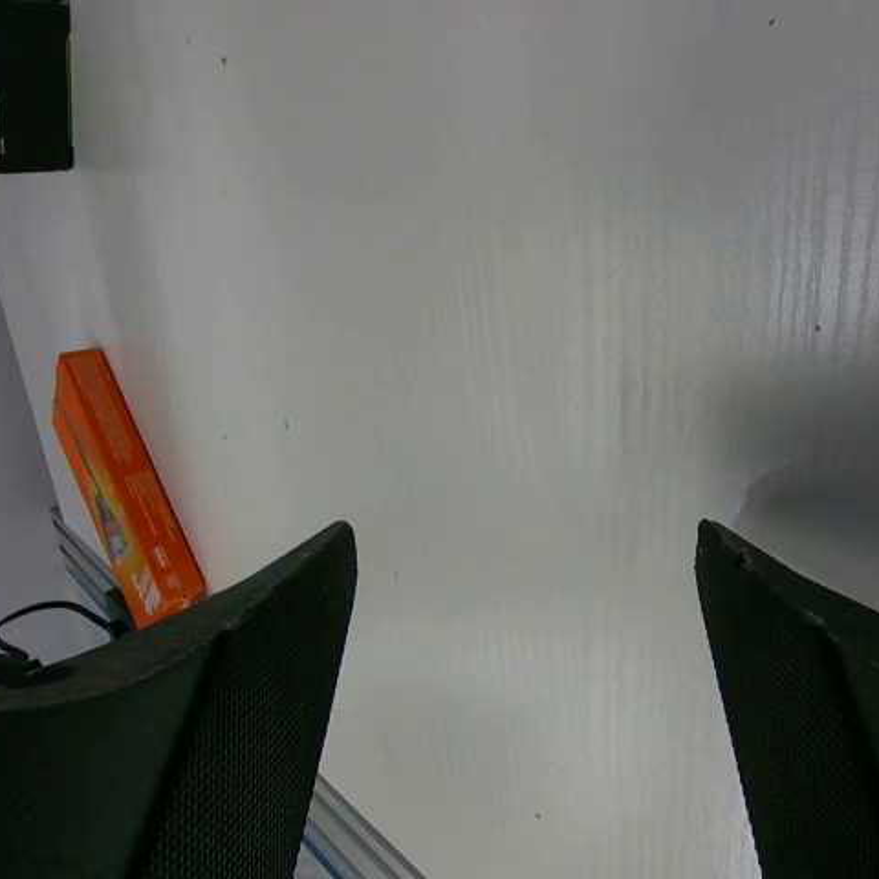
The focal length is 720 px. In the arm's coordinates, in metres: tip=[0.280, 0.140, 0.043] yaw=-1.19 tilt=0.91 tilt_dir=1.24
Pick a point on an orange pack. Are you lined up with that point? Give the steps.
Orange pack: pixel (158, 575)
Spot straight below the gripper: (630, 491)
Gap right in the image ≈ -0.333 m
Gap up in the image ≈ -0.143 m
Image right, in the arm's axes = (cos(yaw), sin(yaw)) = (cos(-1.19), sin(-1.19)) = (0.372, -0.928)
Image up, in the arm's axes = (-sin(yaw), cos(yaw)) = (0.928, 0.372)
Move = gap right × image right + gap up × image up = -0.333 × (0.372, -0.928) + (-0.143) × (0.928, 0.372) = (-0.257, 0.256) m
Target = tip + move = (0.280, 0.140) + (-0.257, 0.256) = (0.023, 0.396) m
Length of the move = √((-0.257)² + 0.256²) = 0.363 m
Lined up (within 0.02 m)? 0.363 ≥ 0.02, so no
